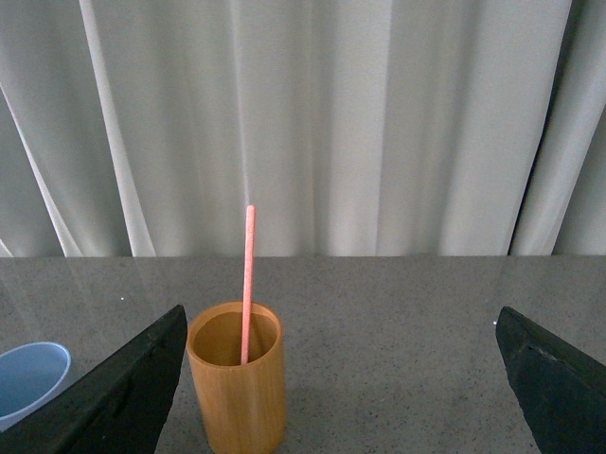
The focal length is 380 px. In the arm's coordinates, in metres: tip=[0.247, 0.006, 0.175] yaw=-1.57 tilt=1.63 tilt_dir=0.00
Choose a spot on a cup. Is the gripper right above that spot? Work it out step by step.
Cup: at (240, 397)
Spot straight below the gripper: below the picture
Offset right in the picture ≈ -0.063 m
Offset up in the picture ≈ 0.129 m
Picture right, in the arm's axes = (cos(yaw), sin(yaw)) = (cos(-1.57), sin(-1.57)) = (0.001, -1.000)
Picture up, in the arm's axes = (-sin(yaw), cos(yaw)) = (1.000, 0.001)
Move = offset right × picture right + offset up × picture up = -0.063 × (0.001, -1.000) + 0.129 × (1.000, 0.001) = (0.129, 0.063) m
Goal = tip + move = (0.247, 0.006) + (0.129, 0.063) = (0.376, 0.069) m
Distance to move = √(0.129² + 0.063²) = 0.144 m
Lined up (within 0.02 m)? 0.144 ≥ 0.02, so no
